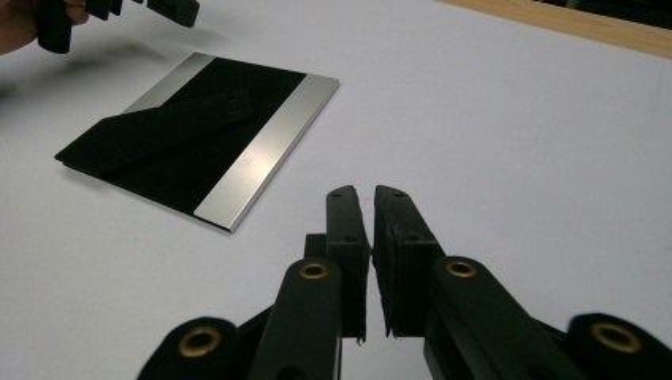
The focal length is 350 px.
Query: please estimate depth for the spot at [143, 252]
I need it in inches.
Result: 8.3 in.
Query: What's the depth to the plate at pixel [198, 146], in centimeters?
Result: 25.8 cm.
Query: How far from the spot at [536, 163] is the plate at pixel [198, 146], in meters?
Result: 0.239 m.
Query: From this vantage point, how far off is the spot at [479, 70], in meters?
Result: 0.294 m.
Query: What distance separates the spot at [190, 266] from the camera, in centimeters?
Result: 20.2 cm.
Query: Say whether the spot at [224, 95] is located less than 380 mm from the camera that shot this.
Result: Yes.
